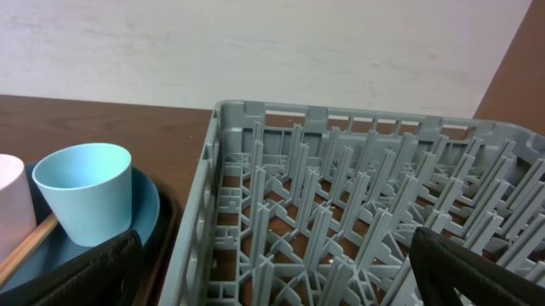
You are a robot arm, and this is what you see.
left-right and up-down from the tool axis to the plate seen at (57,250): left 21 centimeters / down 12 centimeters
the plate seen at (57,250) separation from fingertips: 27 centimeters
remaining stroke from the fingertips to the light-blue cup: 17 centimeters
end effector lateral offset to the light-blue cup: left 19 centimeters
